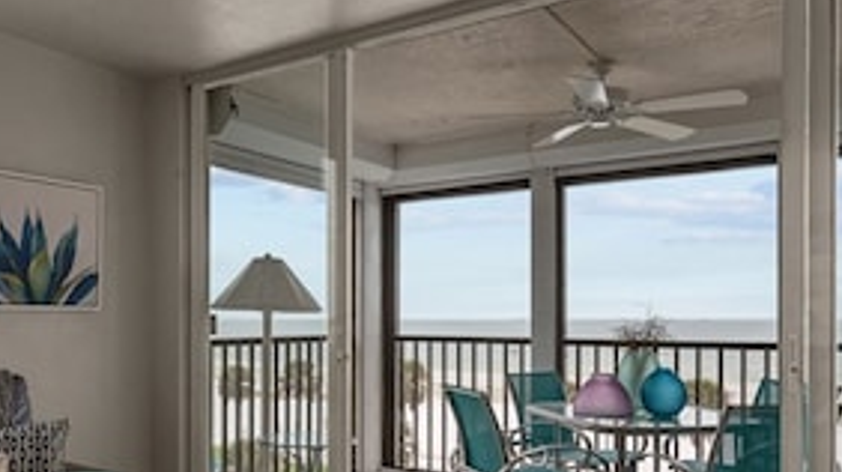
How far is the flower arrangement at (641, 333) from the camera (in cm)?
509.4
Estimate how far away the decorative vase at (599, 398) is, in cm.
360.0
